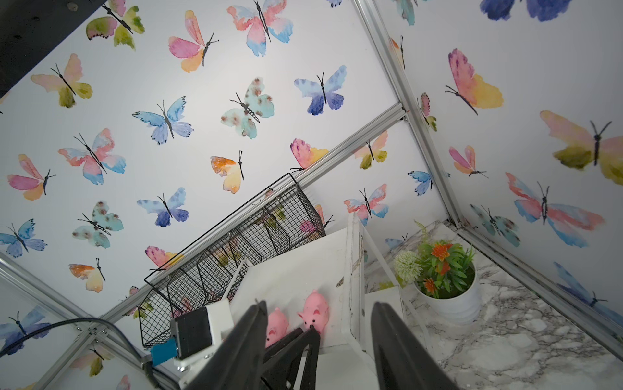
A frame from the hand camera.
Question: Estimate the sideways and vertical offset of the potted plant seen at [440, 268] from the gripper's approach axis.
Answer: Right: 25.3 centimeters, down: 23.4 centimeters

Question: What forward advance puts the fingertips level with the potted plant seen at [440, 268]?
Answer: 26.9 centimeters

